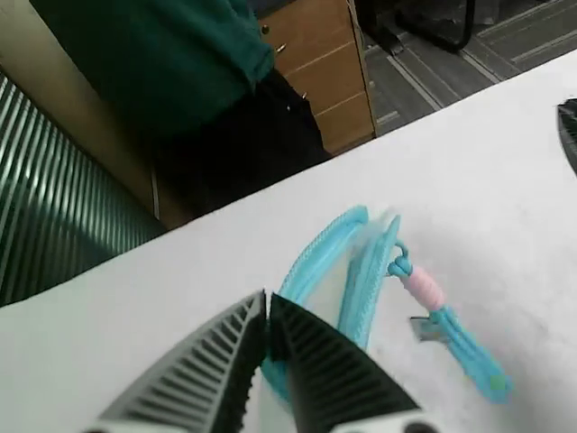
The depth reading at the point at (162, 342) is 0.479 m.
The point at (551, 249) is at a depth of 0.368 m.
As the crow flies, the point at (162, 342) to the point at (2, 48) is 0.992 m.
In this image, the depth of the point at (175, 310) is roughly 0.497 m.
